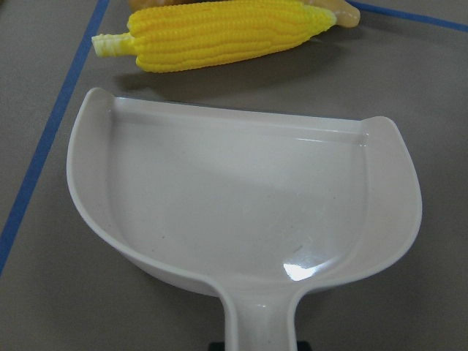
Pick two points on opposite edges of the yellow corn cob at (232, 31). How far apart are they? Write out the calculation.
Physical span ≈ 21.0 cm
Opposite edges: (93, 46), (335, 21)
Apparent span = √((335 - 93)² + (46 - 21)²) = 243 px
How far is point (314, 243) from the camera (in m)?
0.245
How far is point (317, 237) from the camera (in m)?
0.247
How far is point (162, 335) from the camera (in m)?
0.224
